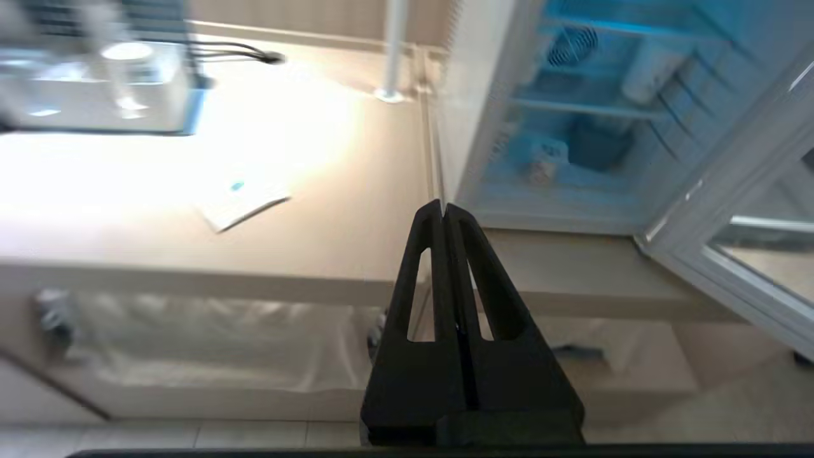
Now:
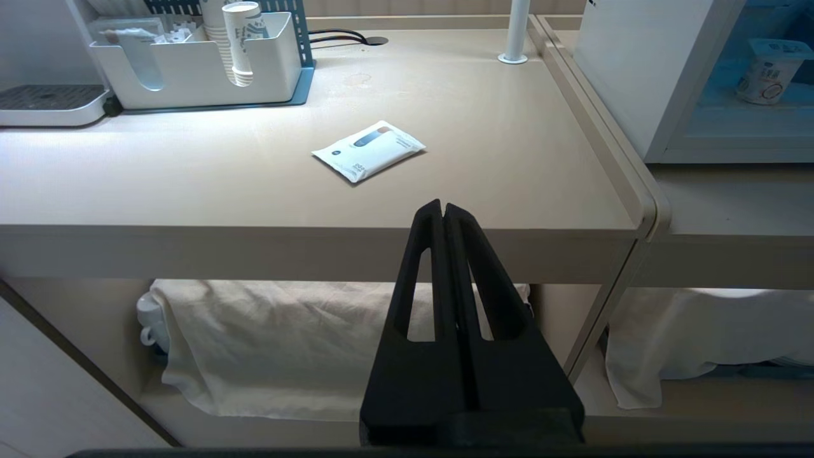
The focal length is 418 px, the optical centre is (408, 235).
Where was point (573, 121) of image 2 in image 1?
[415, 174]
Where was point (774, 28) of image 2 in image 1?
[566, 118]
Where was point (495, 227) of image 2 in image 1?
[324, 276]
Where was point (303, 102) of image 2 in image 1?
[192, 132]
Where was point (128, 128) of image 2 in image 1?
[20, 146]
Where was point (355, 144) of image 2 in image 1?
[232, 187]
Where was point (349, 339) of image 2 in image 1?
[237, 325]
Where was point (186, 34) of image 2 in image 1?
[77, 67]
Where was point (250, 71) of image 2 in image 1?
[137, 107]
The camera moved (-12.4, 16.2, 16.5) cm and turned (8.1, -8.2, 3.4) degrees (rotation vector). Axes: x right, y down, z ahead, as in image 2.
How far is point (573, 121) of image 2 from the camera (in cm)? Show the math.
Match in image 1: (415, 174)
Lens distortion: small
With the camera's turn undone = (415, 174) rotated by (-8.1, 8.2, -3.4) degrees = (473, 231)
Parallax in y = 231 - 121 = 110 px
Pixels from centre = 231 - 235 = -4 px
Depth = (focal length × move down - pixels from centre × move ahead) / parallax = (418 × 16.2 - (-4) × 16.5) / 110 = (6771.6 - (-66)) / 110 = 6837.6 / 110 = 62.2 cm
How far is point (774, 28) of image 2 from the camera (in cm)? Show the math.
Match in image 1: (566, 118)
Lens distortion: small
With the camera's turn undone = (566, 118) rotated by (-8.1, 8.2, -3.4) degrees = (626, 163)
Parallax in x = 626 - 774 = -148 px
Pixels from centre = 626 - 408 = 218 px
Depth = (focal length × move right - pixels from centre × move ahead) / parallax = (418 × (-12.4) - 218 × 16.5) / (-148) = (-5183.2 - 3597) / (-148) = -8780.2 / (-148) = 59.3 cm
